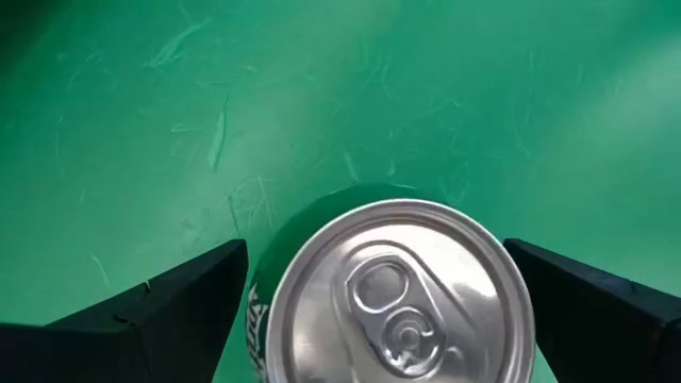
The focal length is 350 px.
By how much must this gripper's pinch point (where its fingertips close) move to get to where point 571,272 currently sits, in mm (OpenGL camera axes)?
(43, 1, 30)

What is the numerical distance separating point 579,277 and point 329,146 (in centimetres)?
14.5

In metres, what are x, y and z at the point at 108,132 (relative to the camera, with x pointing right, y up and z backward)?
(-0.121, 0.032, -0.176)

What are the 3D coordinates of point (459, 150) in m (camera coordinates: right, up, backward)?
(0.073, 0.028, -0.219)

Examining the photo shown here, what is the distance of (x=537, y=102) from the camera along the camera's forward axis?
0.775 ft

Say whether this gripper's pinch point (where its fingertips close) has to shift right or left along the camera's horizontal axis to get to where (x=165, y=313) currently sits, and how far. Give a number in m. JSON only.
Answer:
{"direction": "left", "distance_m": 0.044}

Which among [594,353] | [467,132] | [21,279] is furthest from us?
[467,132]

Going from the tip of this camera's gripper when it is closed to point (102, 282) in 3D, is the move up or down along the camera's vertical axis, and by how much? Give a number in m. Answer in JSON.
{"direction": "down", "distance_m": 0.024}

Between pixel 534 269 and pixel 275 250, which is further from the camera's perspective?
pixel 275 250

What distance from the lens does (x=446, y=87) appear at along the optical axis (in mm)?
222

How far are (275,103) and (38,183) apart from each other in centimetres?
12.3

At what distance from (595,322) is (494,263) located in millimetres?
25

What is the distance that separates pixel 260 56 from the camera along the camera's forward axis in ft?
0.65

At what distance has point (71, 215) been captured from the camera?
0.551 ft

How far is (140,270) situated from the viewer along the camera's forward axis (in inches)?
6.76

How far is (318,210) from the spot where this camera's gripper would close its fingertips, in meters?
0.09

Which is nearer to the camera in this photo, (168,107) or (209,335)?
(209,335)

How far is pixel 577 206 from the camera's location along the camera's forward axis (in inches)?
9.17

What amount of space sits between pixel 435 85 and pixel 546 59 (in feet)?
0.30

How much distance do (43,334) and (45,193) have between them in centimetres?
16.6

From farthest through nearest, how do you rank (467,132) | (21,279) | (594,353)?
(467,132), (21,279), (594,353)

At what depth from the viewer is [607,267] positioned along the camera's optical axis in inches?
9.13

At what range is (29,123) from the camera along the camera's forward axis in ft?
0.55

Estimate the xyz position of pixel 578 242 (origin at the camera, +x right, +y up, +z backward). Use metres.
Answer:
(0.158, -0.032, -0.230)

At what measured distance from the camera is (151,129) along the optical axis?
0.593ft

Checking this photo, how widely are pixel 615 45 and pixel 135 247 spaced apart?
13.79 inches

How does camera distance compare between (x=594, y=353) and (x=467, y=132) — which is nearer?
(x=594, y=353)
